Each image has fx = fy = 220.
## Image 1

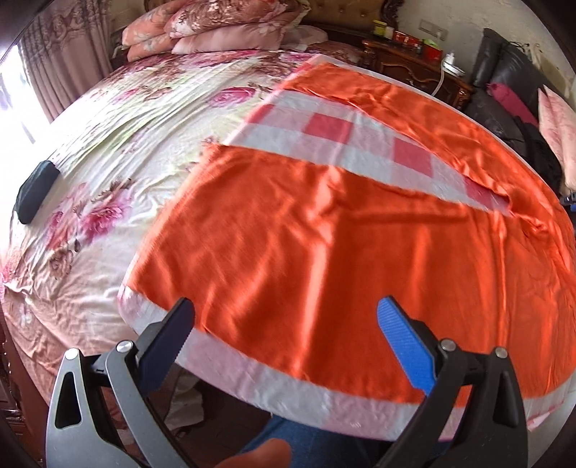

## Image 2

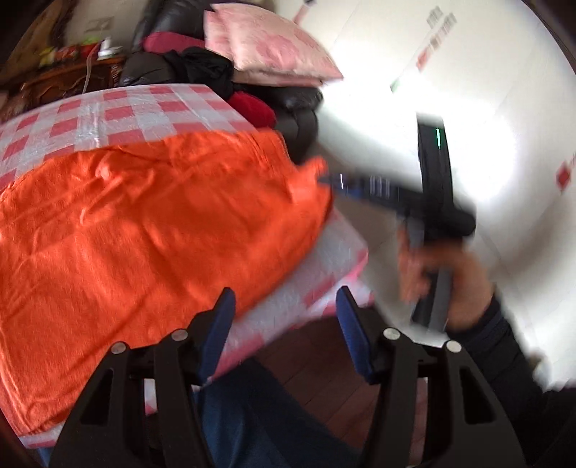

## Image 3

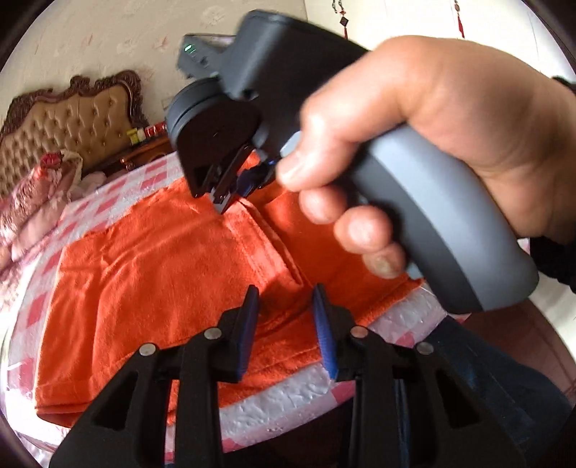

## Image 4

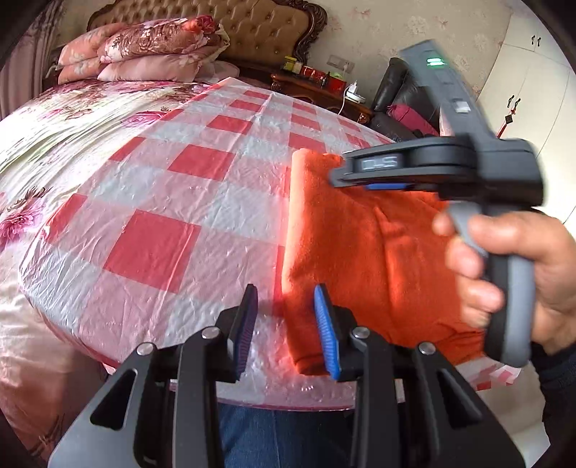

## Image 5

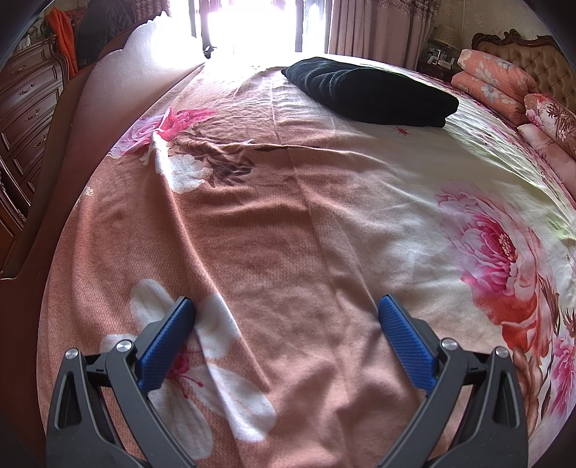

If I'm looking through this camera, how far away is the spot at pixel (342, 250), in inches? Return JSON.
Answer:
{"estimate_in": 5.0}
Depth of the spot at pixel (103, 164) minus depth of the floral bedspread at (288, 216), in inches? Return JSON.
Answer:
{"estimate_in": 1.9}
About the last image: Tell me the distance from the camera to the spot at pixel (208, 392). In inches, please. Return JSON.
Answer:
{"estimate_in": 3.2}
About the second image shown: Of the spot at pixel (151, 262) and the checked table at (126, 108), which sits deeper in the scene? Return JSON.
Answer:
{"estimate": "checked table at (126, 108)"}
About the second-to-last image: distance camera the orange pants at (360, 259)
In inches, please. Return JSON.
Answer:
{"estimate_in": 6.4}
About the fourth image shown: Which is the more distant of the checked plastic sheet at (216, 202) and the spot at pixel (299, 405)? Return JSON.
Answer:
{"estimate": "checked plastic sheet at (216, 202)"}
